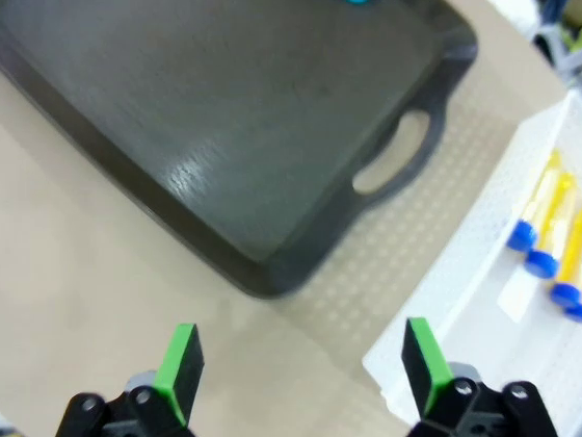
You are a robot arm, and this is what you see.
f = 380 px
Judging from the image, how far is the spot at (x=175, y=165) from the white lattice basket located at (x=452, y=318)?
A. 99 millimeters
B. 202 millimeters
B
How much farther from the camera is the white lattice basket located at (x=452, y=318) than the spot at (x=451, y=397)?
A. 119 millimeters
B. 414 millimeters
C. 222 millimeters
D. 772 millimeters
A
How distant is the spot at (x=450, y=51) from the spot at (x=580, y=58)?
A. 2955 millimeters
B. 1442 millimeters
B
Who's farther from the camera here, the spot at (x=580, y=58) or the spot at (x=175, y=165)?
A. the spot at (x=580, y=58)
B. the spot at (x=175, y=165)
A
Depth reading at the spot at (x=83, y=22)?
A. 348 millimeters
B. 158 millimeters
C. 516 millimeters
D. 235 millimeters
D
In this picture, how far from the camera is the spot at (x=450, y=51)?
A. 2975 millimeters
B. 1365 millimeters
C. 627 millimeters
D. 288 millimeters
D
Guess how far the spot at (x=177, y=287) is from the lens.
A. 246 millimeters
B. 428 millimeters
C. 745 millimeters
A
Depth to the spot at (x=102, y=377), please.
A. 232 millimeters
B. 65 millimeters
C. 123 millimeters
A
